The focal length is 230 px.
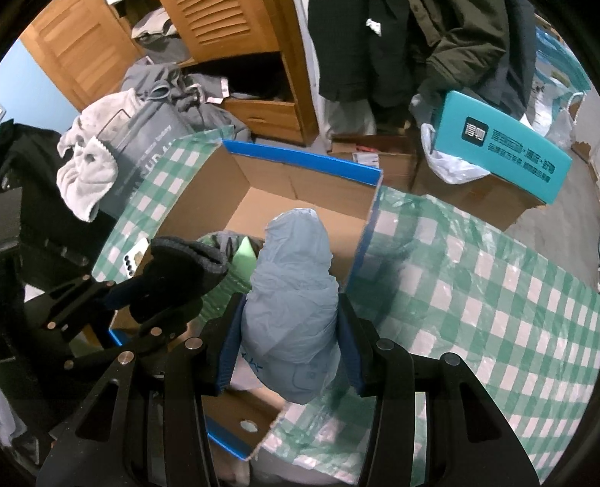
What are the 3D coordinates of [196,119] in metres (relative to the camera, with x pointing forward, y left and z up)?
(0.733, 0.388, 0.472)

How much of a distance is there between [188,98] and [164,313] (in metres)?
0.915

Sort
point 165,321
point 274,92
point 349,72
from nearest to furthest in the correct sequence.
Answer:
point 165,321 → point 349,72 → point 274,92

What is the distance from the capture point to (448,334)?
23.8 centimetres

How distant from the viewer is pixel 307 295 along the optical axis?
0.100 metres

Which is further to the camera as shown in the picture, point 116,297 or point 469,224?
point 469,224

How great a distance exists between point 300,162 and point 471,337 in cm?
31.7

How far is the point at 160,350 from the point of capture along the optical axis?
103 millimetres

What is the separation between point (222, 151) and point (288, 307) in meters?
0.278

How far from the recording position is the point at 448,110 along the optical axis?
1.059 ft

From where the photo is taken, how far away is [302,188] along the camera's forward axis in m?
0.320

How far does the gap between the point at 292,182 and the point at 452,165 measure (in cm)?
33.6

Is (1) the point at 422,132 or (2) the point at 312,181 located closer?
(2) the point at 312,181

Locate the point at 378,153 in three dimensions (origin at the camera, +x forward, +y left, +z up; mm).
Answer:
(608, -226, 255)

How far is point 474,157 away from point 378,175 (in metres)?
0.322

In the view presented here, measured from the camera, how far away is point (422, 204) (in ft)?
0.945

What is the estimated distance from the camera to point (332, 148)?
75.3cm

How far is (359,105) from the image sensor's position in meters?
0.646

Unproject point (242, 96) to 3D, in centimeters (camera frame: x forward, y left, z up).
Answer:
(81.8, 23.3, 61.4)

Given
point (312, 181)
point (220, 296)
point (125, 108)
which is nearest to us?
point (220, 296)

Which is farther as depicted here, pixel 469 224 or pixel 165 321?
pixel 469 224

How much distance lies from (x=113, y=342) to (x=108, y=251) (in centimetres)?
31.2

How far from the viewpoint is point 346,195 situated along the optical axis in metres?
0.284
